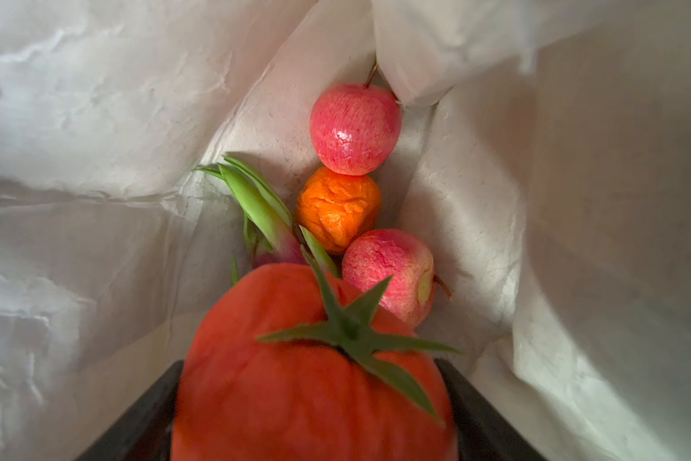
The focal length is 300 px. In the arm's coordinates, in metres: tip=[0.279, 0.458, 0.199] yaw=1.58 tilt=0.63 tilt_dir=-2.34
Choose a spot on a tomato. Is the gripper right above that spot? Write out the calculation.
Tomato: at (312, 366)
Where the gripper would land: (306, 377)
Error right in the image ~ 0.014 m
Error up in the image ~ 0.018 m
Image right, in the arm's axes = (cos(yaw), sin(yaw)) = (cos(1.58), sin(1.58)) = (-0.009, 1.000)
Image up, in the arm's axes = (-sin(yaw), cos(yaw)) = (-1.000, -0.009)
Move = error right * image right + error up * image up = 0.014 * (-0.009, 1.000) + 0.018 * (-1.000, -0.009) = (-0.018, 0.014) m
New position = tip + move = (0.279, 0.458) + (-0.018, 0.014) = (0.261, 0.472) m
Length of the move = sqrt((-0.018)**2 + 0.014**2) = 0.023 m
Lined up (within 0.02 m)? 0.023 >= 0.02, so no
